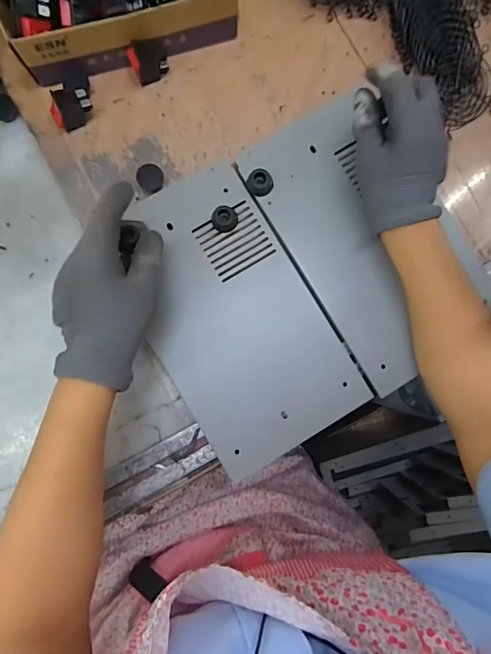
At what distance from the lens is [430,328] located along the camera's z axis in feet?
1.17

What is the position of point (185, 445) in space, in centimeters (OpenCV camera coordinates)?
(-5.6, 11.4, 39.9)

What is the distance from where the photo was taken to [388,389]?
38.7 centimetres

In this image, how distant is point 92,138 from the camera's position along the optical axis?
424 mm

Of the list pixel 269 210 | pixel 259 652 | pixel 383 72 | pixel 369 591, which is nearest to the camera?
pixel 259 652

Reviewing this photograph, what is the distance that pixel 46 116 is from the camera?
42.4cm

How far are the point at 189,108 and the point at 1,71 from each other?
187mm

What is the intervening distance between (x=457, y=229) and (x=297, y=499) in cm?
32.8

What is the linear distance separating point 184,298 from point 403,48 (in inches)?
13.31

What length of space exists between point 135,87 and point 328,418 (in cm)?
37.8

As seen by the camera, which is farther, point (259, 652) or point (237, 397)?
point (237, 397)

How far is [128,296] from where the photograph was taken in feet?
1.06

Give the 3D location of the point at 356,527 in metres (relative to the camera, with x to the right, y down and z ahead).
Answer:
(0.129, 0.234, 0.474)

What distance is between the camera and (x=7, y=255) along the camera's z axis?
1.370 ft

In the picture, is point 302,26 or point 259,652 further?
point 302,26

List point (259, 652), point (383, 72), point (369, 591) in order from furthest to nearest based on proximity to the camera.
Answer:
point (383, 72) → point (369, 591) → point (259, 652)

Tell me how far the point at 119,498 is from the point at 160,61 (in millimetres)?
420

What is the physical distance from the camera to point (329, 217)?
1.336 ft

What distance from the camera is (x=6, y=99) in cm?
42.0

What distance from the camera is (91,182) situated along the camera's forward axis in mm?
422

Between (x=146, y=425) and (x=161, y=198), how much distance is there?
22.1 centimetres

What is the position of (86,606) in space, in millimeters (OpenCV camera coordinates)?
(-118, 209, 313)

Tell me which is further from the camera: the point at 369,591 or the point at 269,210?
the point at 269,210
